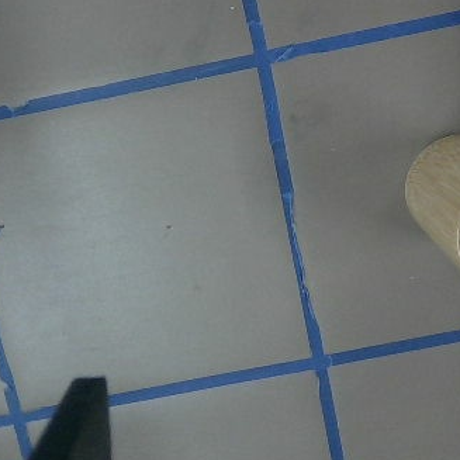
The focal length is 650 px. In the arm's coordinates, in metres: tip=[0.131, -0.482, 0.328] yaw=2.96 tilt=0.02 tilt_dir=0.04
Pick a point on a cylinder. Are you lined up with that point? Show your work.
Cylinder: at (452, 192)
Where the gripper would land: (281, 187)
Gap right in the image: about 0.100 m
Gap up in the image: about 0.011 m
Image right, in the arm's axes = (cos(yaw), sin(yaw)) = (cos(2.96), sin(2.96)) = (-0.984, 0.181)
Image up, in the arm's axes = (-sin(yaw), cos(yaw)) = (-0.181, -0.984)
Move = gap right * image right + gap up * image up = 0.100 * (-0.984, 0.181) + 0.011 * (-0.181, -0.984) = (-0.100, 0.007) m
New position = tip + move = (0.131, -0.482) + (-0.100, 0.007) = (0.031, -0.475) m
Length of the move = sqrt((-0.100)^2 + 0.007^2) = 0.100 m
Lined up (within 0.02 m)? 0.100 >= 0.02, so no
